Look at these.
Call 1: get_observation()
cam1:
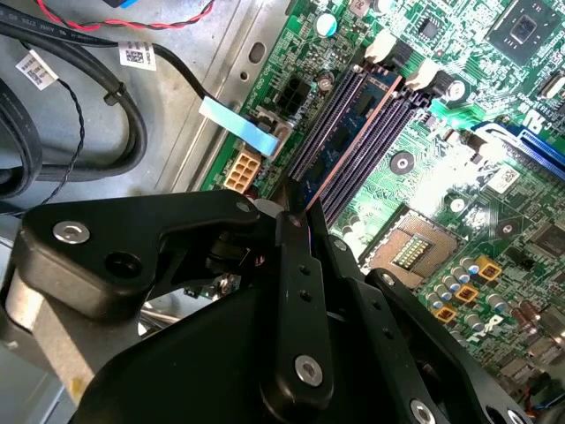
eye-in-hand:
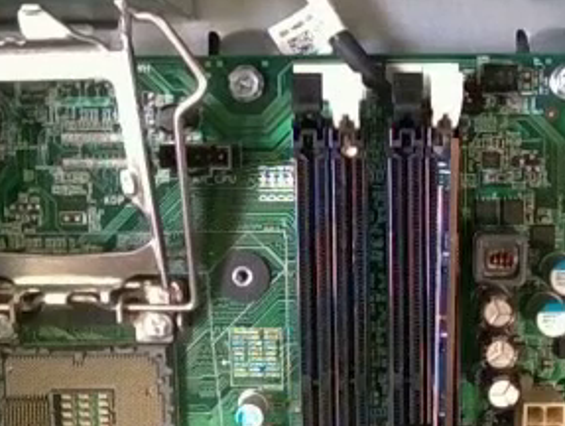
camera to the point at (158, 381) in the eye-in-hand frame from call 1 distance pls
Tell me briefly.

Around 7.3 inches.

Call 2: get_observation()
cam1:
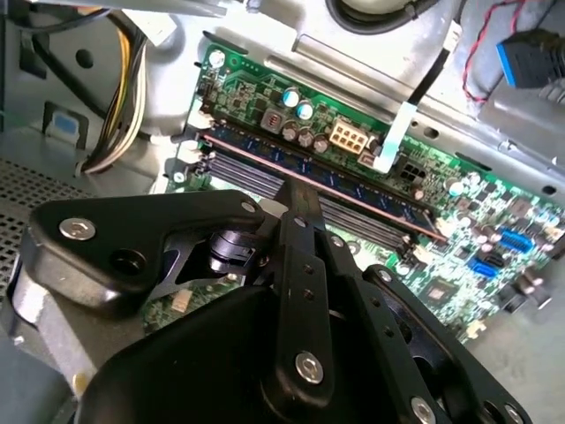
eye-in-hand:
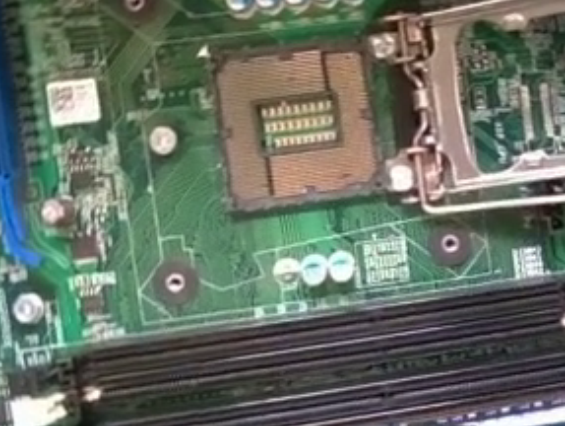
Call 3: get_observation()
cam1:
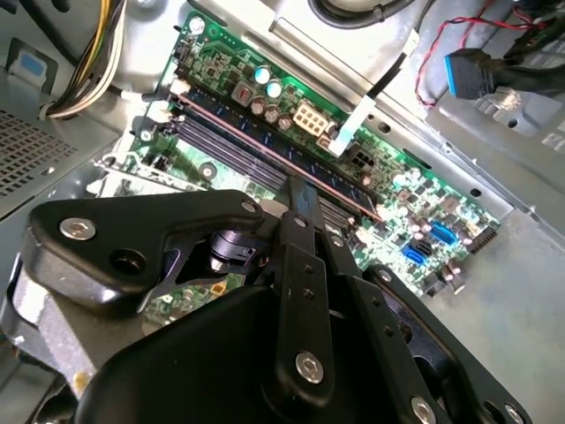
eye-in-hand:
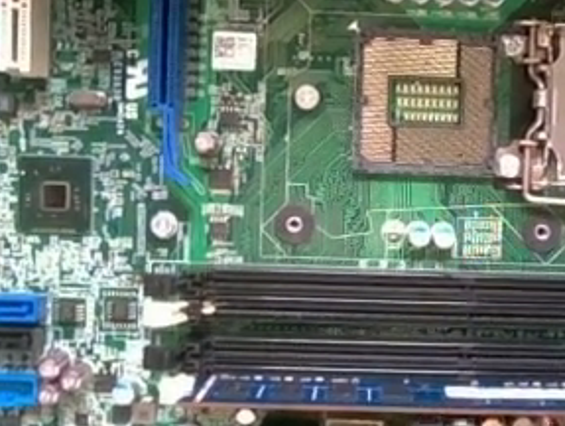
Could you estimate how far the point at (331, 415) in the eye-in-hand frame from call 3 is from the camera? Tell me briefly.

Maybe 8.9 inches.

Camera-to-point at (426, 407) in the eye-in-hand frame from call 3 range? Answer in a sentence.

The camera is 8.2 inches from the point at (426, 407) in the eye-in-hand frame from call 3.

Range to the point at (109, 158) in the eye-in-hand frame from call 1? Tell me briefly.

Close to 7.2 inches.

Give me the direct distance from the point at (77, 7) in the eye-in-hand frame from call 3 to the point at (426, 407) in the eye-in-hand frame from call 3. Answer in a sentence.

That's roughly 6.1 inches.

